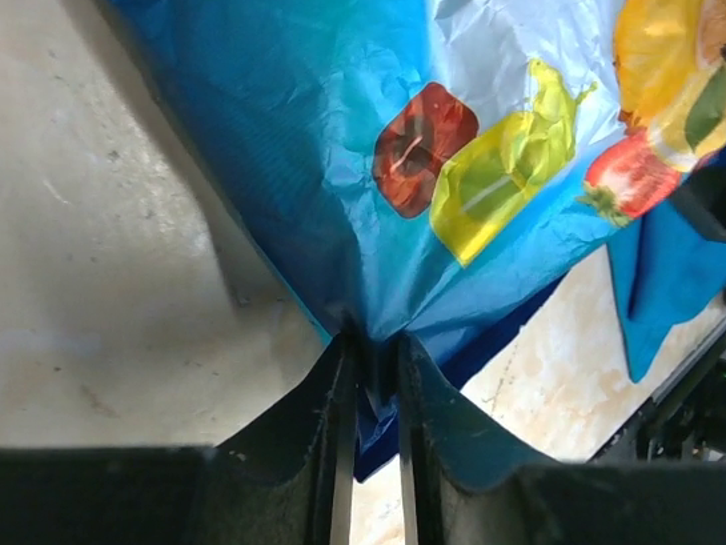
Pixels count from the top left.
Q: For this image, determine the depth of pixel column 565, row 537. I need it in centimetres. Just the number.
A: 3.2
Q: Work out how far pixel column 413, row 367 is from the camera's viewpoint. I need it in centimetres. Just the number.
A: 11.5
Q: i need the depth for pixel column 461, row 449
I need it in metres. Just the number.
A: 0.076
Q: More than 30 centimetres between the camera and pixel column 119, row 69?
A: no
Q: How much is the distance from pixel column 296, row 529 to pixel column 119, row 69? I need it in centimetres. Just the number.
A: 9.6
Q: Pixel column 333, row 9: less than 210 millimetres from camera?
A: yes
